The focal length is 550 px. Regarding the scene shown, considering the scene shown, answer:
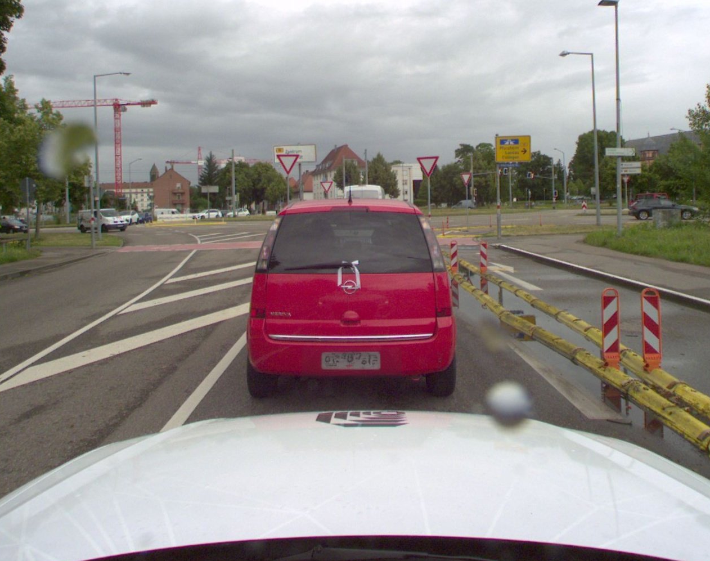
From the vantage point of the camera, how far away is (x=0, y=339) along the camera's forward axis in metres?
7.12

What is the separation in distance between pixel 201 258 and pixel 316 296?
579 inches

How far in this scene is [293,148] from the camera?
22756mm

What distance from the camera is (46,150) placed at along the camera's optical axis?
33137 mm

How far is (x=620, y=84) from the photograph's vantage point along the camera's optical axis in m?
17.7

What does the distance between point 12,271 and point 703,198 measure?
2485 cm

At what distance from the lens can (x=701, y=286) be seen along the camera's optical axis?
9.05m

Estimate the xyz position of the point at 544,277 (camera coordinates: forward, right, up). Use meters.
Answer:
(11.75, 4.04, 0.11)

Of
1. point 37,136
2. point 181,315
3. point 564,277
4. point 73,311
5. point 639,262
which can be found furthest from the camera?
point 37,136

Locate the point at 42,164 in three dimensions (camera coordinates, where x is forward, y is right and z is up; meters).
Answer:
(33.85, -19.81, 7.31)

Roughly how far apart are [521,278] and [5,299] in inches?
407

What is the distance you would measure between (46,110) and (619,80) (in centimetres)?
3325

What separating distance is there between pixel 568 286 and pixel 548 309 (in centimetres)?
284

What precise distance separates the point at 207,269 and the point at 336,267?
10.7 meters

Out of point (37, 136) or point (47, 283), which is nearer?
point (47, 283)

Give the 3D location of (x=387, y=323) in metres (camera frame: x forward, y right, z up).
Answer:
(4.05, 0.24, -0.29)

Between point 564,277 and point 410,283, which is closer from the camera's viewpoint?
point 410,283

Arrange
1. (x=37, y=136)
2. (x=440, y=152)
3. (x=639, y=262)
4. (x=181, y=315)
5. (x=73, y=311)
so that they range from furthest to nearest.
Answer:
1. (x=37, y=136)
2. (x=440, y=152)
3. (x=639, y=262)
4. (x=73, y=311)
5. (x=181, y=315)

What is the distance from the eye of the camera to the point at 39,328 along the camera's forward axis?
7.74 metres

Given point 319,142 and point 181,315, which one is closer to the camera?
point 181,315

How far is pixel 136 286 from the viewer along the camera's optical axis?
458 inches

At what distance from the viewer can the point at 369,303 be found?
406 centimetres

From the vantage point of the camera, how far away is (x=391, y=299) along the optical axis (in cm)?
407
